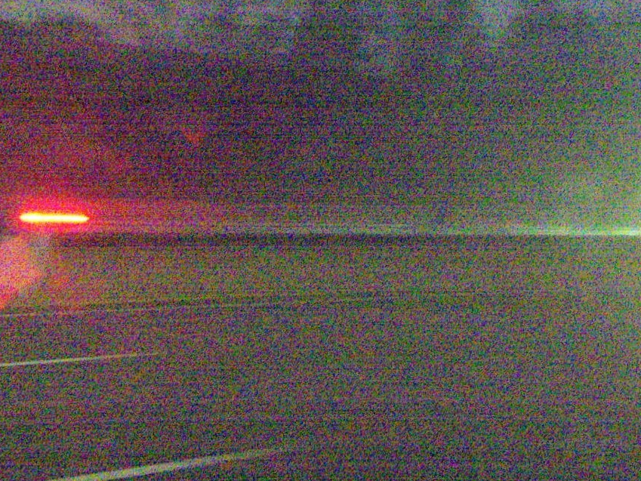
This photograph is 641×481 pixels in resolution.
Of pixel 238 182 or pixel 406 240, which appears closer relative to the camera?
pixel 406 240

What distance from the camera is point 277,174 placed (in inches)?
1759

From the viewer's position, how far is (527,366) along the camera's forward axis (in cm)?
742

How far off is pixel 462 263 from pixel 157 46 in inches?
1558

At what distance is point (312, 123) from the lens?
4927cm

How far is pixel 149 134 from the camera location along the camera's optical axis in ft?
135

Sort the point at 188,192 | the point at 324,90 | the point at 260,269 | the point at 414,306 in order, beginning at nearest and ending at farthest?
1. the point at 414,306
2. the point at 260,269
3. the point at 188,192
4. the point at 324,90

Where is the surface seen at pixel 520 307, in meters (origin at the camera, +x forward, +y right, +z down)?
(12.12, 3.30, 1.07)

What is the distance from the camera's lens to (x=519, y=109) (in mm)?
60080

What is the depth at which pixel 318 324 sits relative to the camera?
990 centimetres

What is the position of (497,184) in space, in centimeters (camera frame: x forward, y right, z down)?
(5281, 1278, -387)

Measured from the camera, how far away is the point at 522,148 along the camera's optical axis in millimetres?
56413

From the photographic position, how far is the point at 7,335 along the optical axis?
9.09m

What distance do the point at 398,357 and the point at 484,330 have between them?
2.17 m

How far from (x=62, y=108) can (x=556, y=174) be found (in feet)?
112

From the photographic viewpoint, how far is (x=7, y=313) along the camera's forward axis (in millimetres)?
10760

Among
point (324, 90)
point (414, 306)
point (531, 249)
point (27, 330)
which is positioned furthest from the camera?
point (324, 90)

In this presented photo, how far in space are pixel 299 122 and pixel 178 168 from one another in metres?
11.6

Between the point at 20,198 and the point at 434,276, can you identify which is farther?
the point at 20,198

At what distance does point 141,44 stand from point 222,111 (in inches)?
324

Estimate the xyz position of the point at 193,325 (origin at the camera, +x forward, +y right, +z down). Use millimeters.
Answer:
(9939, -1658, 1073)

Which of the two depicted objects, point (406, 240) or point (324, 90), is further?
point (324, 90)

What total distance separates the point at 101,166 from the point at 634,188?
42.1 meters
